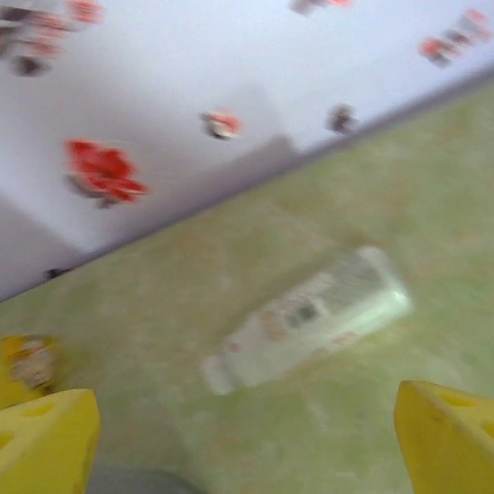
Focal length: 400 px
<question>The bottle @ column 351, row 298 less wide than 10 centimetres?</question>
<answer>Yes.</answer>
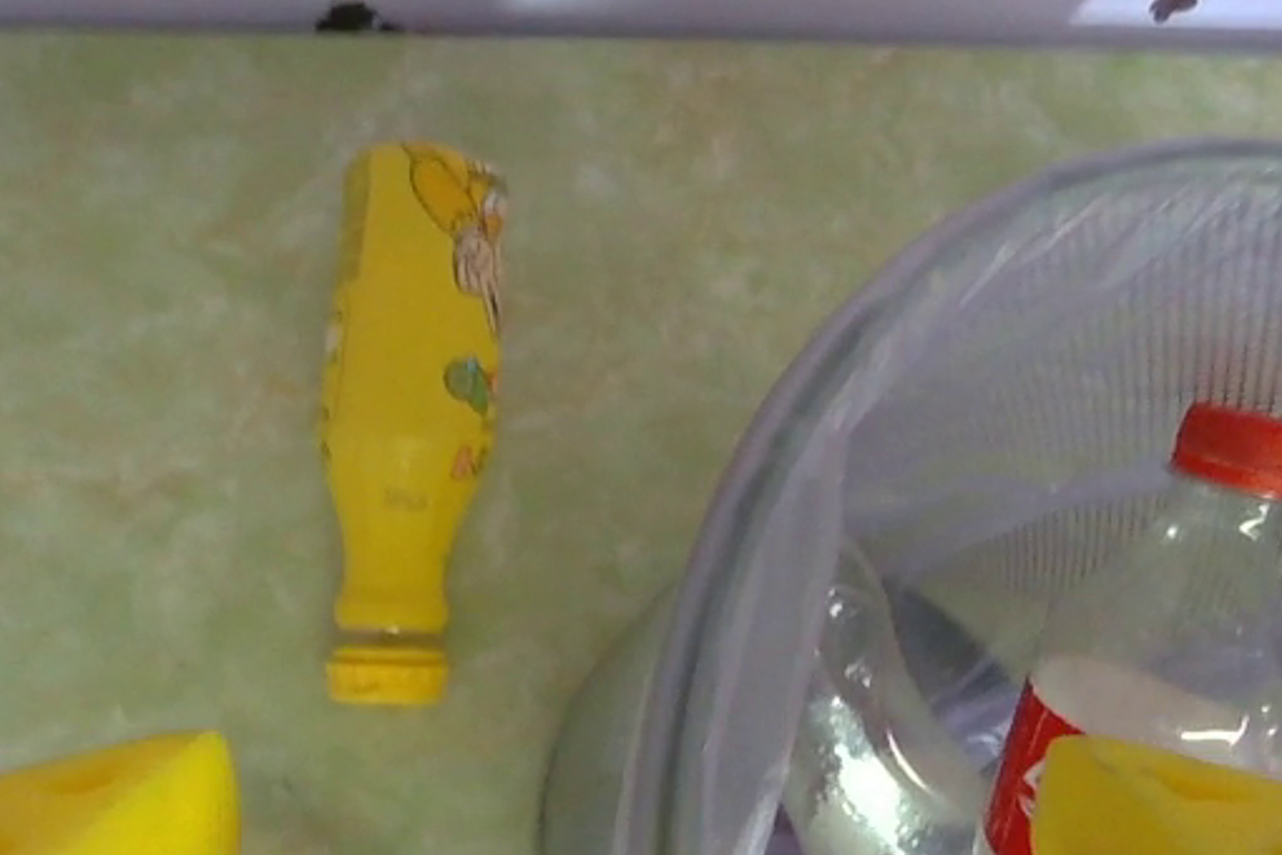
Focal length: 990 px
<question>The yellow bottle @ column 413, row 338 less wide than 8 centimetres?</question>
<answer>Yes.</answer>
